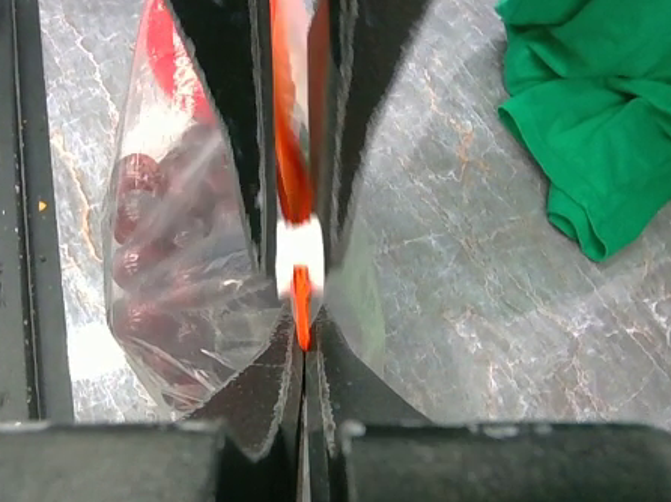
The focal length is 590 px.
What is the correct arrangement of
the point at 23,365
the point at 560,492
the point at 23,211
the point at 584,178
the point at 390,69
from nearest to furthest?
1. the point at 560,492
2. the point at 390,69
3. the point at 23,365
4. the point at 23,211
5. the point at 584,178

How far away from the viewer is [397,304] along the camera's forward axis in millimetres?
393

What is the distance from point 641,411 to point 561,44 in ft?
0.893

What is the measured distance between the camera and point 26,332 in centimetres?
32.9

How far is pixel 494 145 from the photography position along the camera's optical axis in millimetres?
476

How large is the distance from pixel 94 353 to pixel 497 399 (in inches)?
9.80

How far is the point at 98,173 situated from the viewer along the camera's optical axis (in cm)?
38.2

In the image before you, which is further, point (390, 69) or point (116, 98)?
point (116, 98)

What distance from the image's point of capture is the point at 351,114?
0.102m

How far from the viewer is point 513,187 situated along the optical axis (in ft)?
1.511

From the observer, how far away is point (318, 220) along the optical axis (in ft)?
0.402

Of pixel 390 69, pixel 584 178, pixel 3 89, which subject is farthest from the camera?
pixel 584 178

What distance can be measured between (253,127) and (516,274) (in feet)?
1.171

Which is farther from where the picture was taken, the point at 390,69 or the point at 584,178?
the point at 584,178

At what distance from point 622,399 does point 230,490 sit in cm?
42.2

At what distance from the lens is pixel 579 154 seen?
1.497 feet

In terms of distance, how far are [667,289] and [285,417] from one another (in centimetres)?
45.3

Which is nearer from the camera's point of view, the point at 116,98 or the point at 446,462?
the point at 446,462

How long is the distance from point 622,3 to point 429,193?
0.576 ft

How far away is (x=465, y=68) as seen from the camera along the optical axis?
19.97 inches

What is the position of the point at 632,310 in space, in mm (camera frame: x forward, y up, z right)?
(436, -43, 217)

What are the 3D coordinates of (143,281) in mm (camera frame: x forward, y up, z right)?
(226, -12, -74)

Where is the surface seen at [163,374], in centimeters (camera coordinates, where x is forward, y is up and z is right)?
(23.1, -4.9, -6.8)
